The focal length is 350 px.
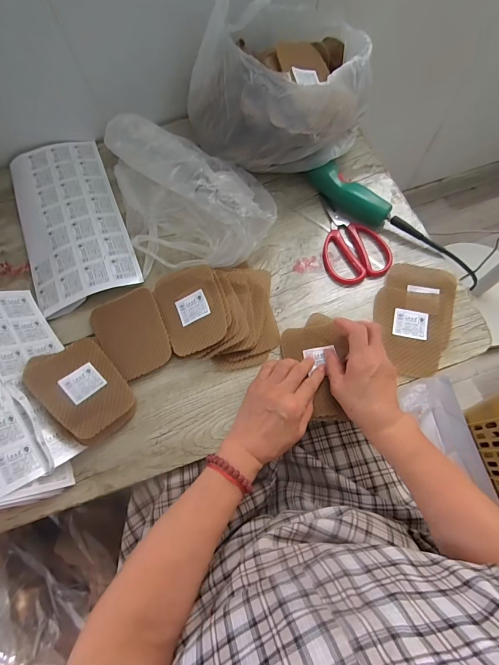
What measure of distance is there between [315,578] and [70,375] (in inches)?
14.51

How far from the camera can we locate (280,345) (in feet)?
1.605

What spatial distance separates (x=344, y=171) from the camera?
2.004 ft

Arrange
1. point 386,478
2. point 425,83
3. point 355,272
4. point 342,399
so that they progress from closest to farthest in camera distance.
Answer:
point 342,399
point 386,478
point 355,272
point 425,83

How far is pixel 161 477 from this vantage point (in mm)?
456

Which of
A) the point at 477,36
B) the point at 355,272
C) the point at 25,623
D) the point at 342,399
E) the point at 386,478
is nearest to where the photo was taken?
the point at 342,399

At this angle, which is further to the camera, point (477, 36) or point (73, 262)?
point (477, 36)

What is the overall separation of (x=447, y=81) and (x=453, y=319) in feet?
2.868

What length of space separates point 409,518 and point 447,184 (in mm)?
1222

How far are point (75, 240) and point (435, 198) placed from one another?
1.232 metres

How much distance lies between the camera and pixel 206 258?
1.756 feet

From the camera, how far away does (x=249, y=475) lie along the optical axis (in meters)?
0.392

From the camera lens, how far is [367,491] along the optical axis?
439mm

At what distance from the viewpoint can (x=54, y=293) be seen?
0.533 metres

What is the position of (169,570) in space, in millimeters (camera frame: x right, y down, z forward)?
(-75, 223, 323)

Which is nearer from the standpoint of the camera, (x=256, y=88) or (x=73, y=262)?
(x=256, y=88)

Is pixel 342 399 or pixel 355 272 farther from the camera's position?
pixel 355 272

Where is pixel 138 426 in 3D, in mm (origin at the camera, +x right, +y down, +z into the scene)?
(-149, 125, 463)

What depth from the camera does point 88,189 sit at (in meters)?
0.606

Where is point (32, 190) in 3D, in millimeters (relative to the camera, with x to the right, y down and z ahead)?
(-381, -250, 606)

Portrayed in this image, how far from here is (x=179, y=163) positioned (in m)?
0.502

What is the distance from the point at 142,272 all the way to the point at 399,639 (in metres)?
0.513

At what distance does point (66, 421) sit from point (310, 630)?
0.346m
